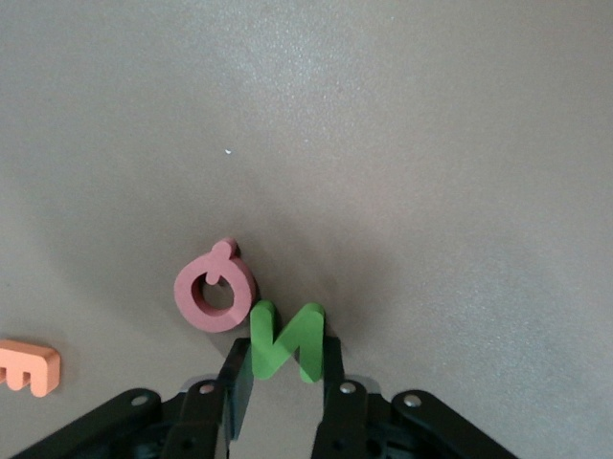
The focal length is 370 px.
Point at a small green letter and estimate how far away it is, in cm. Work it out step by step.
Location: (303, 334)
Edge pixels: (251, 339), (322, 342)
Size in the image = √((322 − 251)² + (342 − 339)²) = 71 px
True size ≈ 2.9 cm
Distance = focal length × true size ÷ size in the image = 370 × 2.9 ÷ 71 = 15.1 cm
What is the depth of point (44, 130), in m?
0.155
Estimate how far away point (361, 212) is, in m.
0.147
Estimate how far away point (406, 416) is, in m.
0.103
